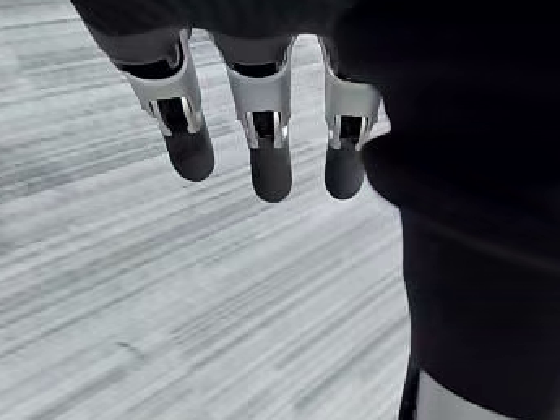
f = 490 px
What distance is the point at <129, 137> from the camera at in m?
0.633m.
Roughly how far is the point at <129, 137> from the point at <190, 85> in the actual scene in m?
0.511m
Checking: how far is the point at <510, 347> from my camera right now in m?
Estimated at 0.062m.
Depth order question: does the point at <41, 258> come after the point at <455, 323> going away from the camera? True or false?
true
Determine whether the point at <8, 36> or the point at <312, 417> is closer to the camera.
The point at <8, 36> is the nearer one.
Distance from the point at <455, 323> to the point at <8, 36> in m?
It comes to 0.633m.
Please report the distance between the lens and the point at <190, 85>. Report lengths in m.
Close to 0.147m.
